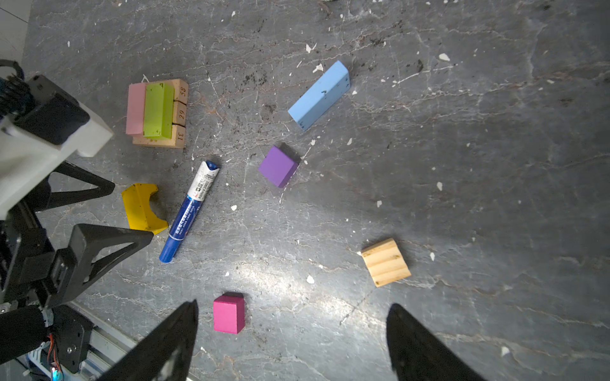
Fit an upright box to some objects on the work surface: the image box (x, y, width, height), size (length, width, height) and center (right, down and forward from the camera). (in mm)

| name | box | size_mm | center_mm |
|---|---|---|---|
| blue rectangular block | [288, 61, 62, 71] | [59, 20, 28] | [17, -80, 205] |
| pink cube | [213, 295, 32, 39] | [32, 32, 15] | [-82, 125, 229] |

